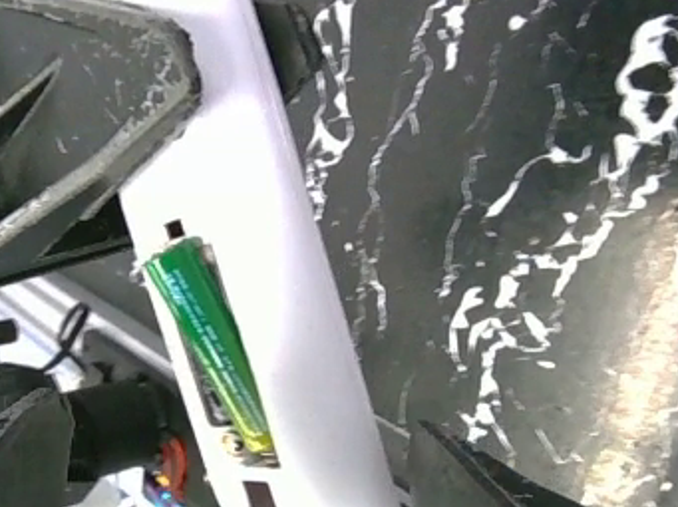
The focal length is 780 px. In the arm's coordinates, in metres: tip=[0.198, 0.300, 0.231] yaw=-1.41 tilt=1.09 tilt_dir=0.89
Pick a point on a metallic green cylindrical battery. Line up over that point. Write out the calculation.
Metallic green cylindrical battery: pixel (205, 344)
Spot straight below the gripper: (245, 439)
Error right in the picture: about -0.003 m
Error up in the picture: about 0.019 m
Picture right, in the arm's axes = (cos(yaw), sin(yaw)) = (cos(-1.41), sin(-1.41)) = (0.160, -0.987)
Picture up, in the arm's axes = (-sin(yaw), cos(yaw)) = (0.987, 0.160)
Move = error right * picture right + error up * picture up = -0.003 * (0.160, -0.987) + 0.019 * (0.987, 0.160) = (0.018, 0.006) m
New position = tip + move = (0.198, 0.300) + (0.018, 0.006) = (0.216, 0.306) m
Distance to move = sqrt(0.018^2 + 0.006^2) = 0.019 m
Already lined up (within 0.02 m)? 0.019 < 0.02, so yes
